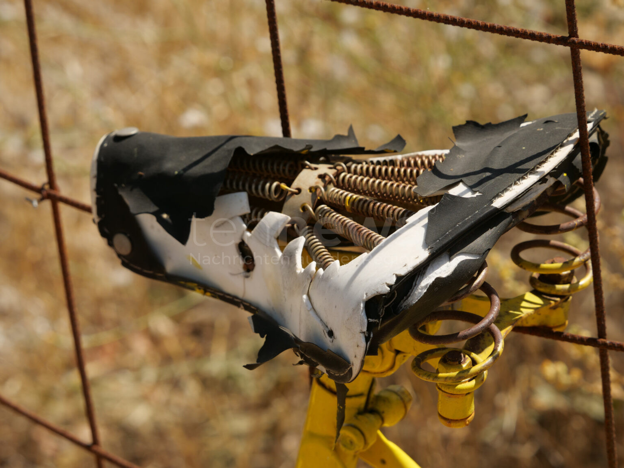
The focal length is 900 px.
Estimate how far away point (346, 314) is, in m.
0.40
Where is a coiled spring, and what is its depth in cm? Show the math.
Location: (555, 265)
Opposite edges: (546, 293), (578, 180)
Size in pixels = √((578 - 546)² + (293 - 180)²) = 117 px
Physical size ≈ 6.1 cm
Depth = focal length · physical size / size in pixels = 900 · 6.1 / 117 = 46.9 cm
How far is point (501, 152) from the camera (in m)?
0.44
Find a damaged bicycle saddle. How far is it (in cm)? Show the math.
Location: (319, 208)
Opposite edges: (106, 237), (600, 170)
Size in pixels = √((600 - 106)² + (237 - 170)²) = 499 px
Physical size ≈ 25.2 cm
Depth = focal length · physical size / size in pixels = 900 · 25.2 / 499 = 45.5 cm
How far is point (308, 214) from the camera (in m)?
0.46
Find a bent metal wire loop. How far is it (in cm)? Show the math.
Location: (466, 331)
Opposite edges: (419, 342), (500, 305)
Size in pixels = √((500 - 419)² + (342 - 305)²) = 89 px
Physical size ≈ 4.0 cm
Depth = focal length · physical size / size in pixels = 900 · 4.0 / 89 = 40.4 cm
